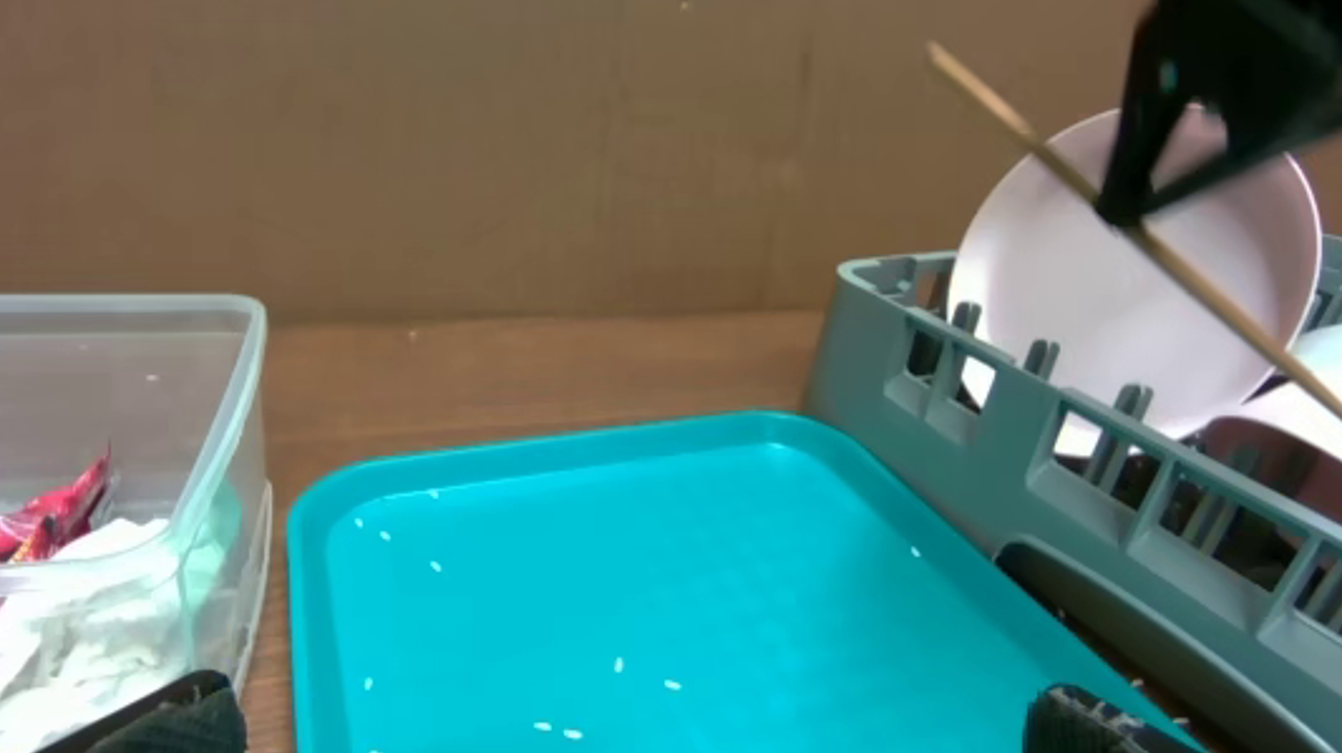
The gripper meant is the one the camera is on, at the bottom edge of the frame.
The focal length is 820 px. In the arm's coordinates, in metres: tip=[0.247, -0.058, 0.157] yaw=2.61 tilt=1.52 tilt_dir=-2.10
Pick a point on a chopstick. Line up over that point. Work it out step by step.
Chopstick: pixel (1197, 285)
Going straight down, the gripper lands: below the image
Error right in the image ≈ 0.230 m
Error up in the image ≈ 0.252 m
Image right, in the arm's axes = (cos(yaw), sin(yaw)) = (cos(2.61), sin(2.61)) = (-0.862, 0.507)
Image up, in the arm's axes = (-sin(yaw), cos(yaw)) = (-0.507, -0.862)
Move = error right * image right + error up * image up = 0.230 * (-0.862, 0.507) + 0.252 * (-0.507, -0.862) = (-0.326, -0.101) m
Target = tip + move = (0.247, -0.058) + (-0.326, -0.101) = (-0.079, -0.159) m
Length of the move = sqrt((-0.326)^2 + (-0.101)^2) = 0.341 m
Lined up already (within 0.02 m)? 0.341 >= 0.02, so no
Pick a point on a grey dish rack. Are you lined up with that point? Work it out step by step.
Grey dish rack: pixel (1229, 635)
Going straight down, the gripper lands: below the image
Error right in the image ≈ 0.237 m
Error up in the image ≈ 0.164 m
Image right, in the arm's axes = (cos(yaw), sin(yaw)) = (cos(2.61), sin(2.61)) = (-0.862, 0.507)
Image up, in the arm's axes = (-sin(yaw), cos(yaw)) = (-0.507, -0.862)
Move = error right * image right + error up * image up = 0.237 * (-0.862, 0.507) + 0.164 * (-0.507, -0.862) = (-0.287, -0.021) m
Target = tip + move = (0.247, -0.058) + (-0.287, -0.021) = (-0.040, -0.079) m
Length of the move = sqrt((-0.287)^2 + (-0.021)^2) = 0.288 m
Lined up (within 0.02 m)? 0.288 >= 0.02, so no
